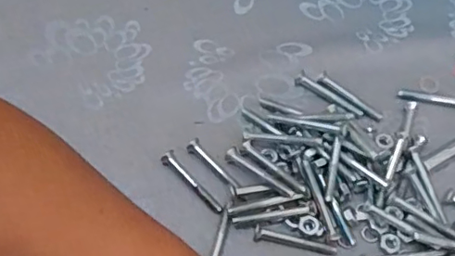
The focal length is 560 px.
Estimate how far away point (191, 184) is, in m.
0.380
